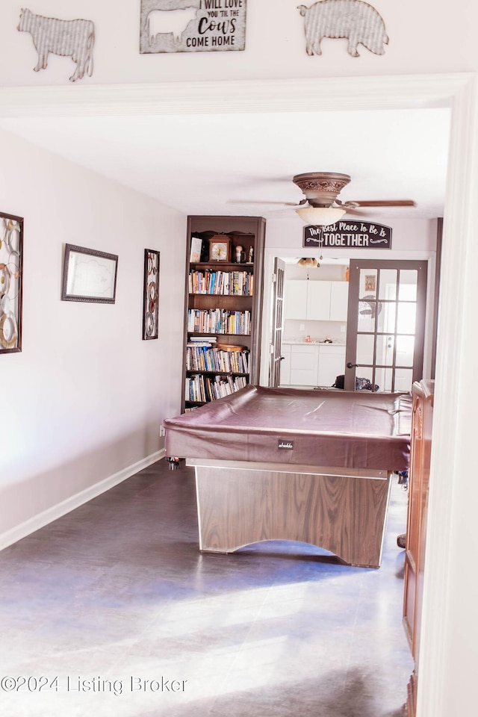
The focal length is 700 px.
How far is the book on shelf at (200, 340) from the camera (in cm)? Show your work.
Opposite edges: (188, 339), (216, 340)
Actual span: about 30.8 cm
Span in pixels = sqrt((216 - 188)^2 + (340 - 339)^2) = 28 px
Depth = focal length * actual span / span in pixels = 700 * 30.8 / 28 = 770.0 cm
